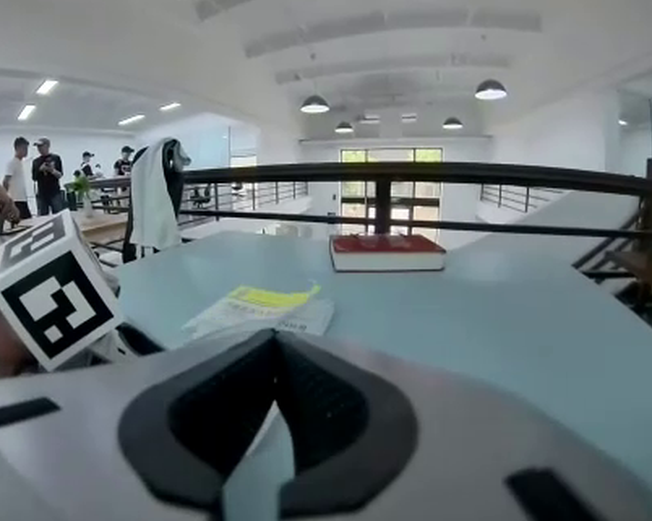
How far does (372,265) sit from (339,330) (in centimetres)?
23.4

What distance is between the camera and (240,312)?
16.17 inches

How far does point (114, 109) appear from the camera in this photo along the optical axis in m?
3.79

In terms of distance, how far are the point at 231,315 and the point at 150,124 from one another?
6.77 m

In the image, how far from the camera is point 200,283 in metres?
0.51

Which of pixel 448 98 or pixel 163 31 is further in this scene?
pixel 448 98

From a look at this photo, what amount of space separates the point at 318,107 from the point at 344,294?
14.247 ft

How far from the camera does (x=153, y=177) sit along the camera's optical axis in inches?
31.73

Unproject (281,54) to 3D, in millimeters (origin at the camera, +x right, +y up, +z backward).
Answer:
(-772, 4134, -3813)

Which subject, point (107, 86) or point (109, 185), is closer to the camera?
point (109, 185)

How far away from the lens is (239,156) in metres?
5.27

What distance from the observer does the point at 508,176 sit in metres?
0.78

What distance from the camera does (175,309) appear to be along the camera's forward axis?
15.98 inches

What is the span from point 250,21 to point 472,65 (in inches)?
178.56

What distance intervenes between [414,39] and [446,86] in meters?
1.86

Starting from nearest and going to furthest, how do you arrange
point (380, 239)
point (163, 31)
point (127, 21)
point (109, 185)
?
point (380, 239), point (109, 185), point (127, 21), point (163, 31)

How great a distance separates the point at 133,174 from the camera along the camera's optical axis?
2.746 feet

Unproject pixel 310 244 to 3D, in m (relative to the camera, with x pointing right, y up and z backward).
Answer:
(-0.050, 0.052, -0.805)

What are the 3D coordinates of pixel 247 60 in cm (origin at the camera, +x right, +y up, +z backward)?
(-153.0, 413.4, -386.6)

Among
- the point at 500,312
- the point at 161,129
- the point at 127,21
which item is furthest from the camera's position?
the point at 161,129

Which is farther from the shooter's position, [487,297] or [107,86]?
[107,86]

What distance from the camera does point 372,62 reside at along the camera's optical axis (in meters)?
4.21

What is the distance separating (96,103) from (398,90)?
7.39 m
